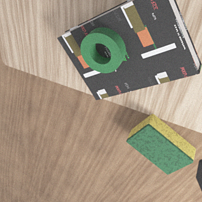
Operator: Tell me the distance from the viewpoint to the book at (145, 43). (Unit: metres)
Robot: 0.347
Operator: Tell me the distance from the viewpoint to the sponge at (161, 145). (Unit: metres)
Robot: 0.436
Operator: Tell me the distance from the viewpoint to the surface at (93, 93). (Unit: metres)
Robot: 0.440
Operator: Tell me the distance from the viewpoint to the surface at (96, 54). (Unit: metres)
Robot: 0.382
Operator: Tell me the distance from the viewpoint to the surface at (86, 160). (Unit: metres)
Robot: 0.609
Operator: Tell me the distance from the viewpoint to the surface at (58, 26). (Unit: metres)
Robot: 0.419
